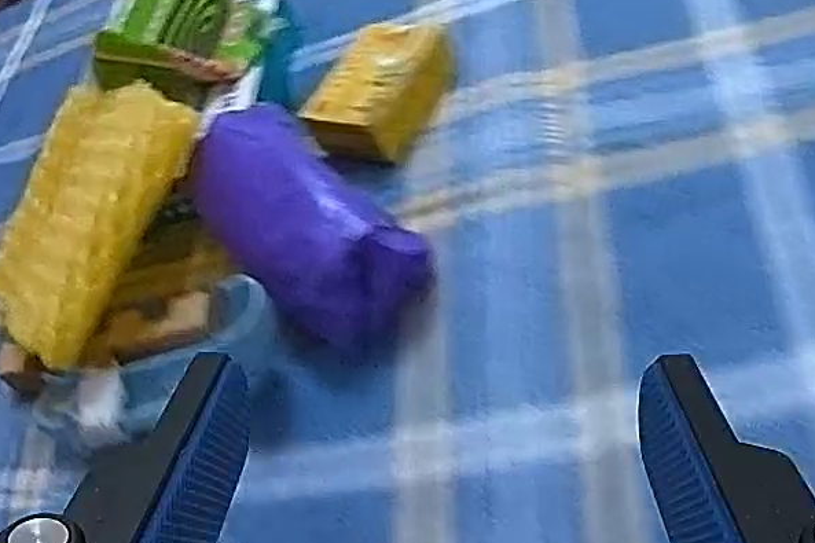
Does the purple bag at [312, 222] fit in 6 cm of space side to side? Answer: yes
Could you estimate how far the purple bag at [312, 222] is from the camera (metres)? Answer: Maybe 0.188 m.
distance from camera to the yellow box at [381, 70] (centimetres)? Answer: That's 23.9 cm.
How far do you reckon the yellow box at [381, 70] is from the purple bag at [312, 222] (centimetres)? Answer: Just about 6.4 cm.
